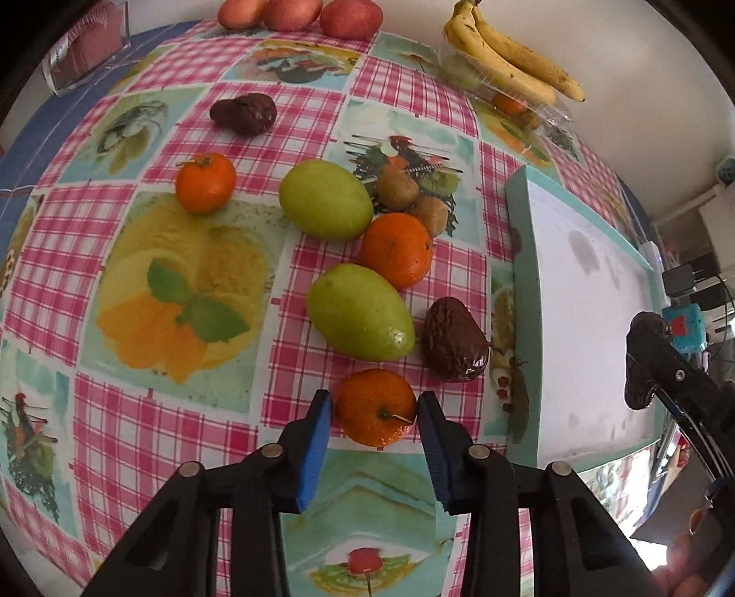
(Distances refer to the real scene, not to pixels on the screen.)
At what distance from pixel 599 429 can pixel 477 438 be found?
0.158m

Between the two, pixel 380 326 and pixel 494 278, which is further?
pixel 494 278

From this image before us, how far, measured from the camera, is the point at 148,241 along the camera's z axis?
0.121 metres

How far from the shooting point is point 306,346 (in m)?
0.137

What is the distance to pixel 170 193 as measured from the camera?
0.129 meters

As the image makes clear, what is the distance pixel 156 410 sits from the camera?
0.107m

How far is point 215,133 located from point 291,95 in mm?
72

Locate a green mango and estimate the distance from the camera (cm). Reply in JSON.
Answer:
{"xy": [361, 317], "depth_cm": 11.5}

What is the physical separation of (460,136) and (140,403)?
0.997 ft

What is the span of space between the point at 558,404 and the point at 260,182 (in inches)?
10.18

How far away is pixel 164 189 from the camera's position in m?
0.128

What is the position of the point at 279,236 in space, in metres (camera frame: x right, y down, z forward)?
(-0.052, -0.048, 0.145)

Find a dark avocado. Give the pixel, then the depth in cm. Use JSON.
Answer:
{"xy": [454, 340], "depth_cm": 13.1}

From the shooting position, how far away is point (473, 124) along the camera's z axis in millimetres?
212

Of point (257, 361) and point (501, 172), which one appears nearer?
point (257, 361)

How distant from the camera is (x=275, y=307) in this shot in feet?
0.448

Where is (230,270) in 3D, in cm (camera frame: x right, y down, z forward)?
(-7.5, -2.8, 13.3)

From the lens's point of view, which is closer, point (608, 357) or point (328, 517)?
point (328, 517)

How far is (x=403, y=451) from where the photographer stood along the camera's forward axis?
13.9 cm
